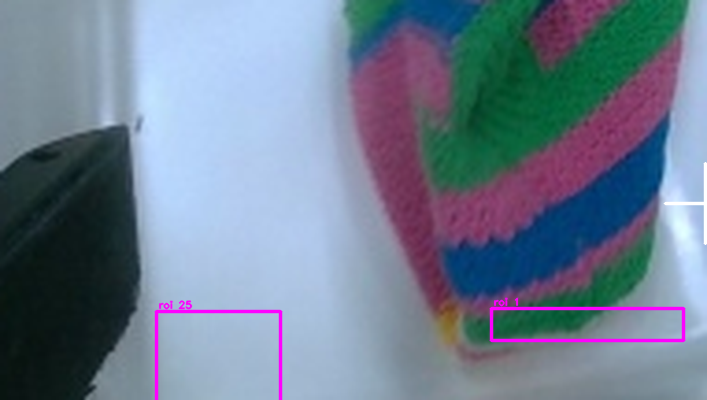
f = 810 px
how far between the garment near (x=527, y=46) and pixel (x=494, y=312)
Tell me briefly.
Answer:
approx 6.8 cm
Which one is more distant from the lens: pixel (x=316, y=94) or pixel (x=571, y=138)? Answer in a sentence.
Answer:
Pixel (x=316, y=94) is further.
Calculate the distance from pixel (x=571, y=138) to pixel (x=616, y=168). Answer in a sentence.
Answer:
It comes to 1.4 cm.
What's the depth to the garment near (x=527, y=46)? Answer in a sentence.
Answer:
I'd estimate 20.1 cm.
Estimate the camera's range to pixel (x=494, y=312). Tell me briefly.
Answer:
Looks like 20.4 cm.
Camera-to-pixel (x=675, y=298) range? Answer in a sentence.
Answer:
It's roughly 22.2 cm from the lens.
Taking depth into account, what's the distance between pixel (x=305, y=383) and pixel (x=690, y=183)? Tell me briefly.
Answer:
12.3 cm or so.
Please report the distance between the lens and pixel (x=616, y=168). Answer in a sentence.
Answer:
I'd estimate 20.2 cm.
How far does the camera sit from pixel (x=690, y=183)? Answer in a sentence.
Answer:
The camera is 22.9 cm from pixel (x=690, y=183).
